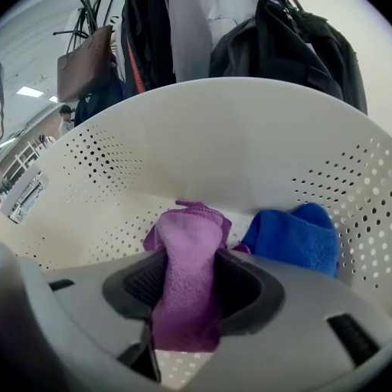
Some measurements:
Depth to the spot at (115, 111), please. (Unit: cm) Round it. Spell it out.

Eight centimetres

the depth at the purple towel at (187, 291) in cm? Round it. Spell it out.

Seven centimetres

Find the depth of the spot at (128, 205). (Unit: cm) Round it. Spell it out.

Eighteen centimetres

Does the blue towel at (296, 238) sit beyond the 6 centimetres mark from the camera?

Yes

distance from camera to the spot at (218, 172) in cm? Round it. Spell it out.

Eleven centimetres

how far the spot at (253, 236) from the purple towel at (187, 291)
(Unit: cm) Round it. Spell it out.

Eight centimetres

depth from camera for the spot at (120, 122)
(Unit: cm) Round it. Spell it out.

Nine centimetres

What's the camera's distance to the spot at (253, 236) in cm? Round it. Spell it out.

Eleven centimetres

